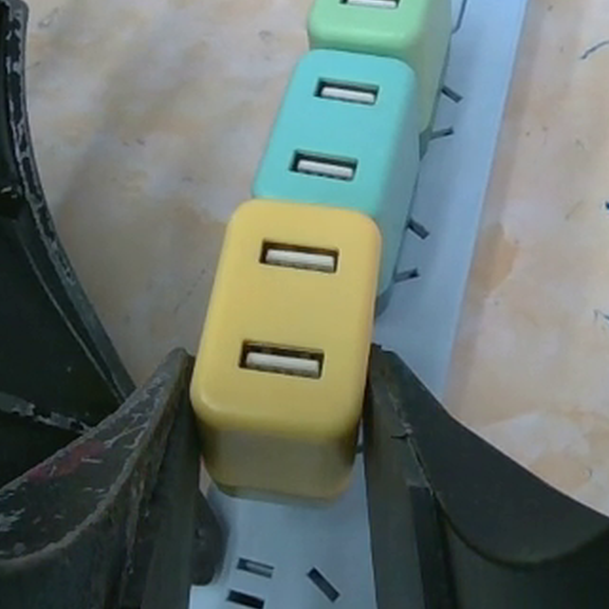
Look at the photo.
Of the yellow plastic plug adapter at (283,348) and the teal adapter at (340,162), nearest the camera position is the yellow plastic plug adapter.
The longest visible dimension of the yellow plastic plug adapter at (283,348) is 5 centimetres.
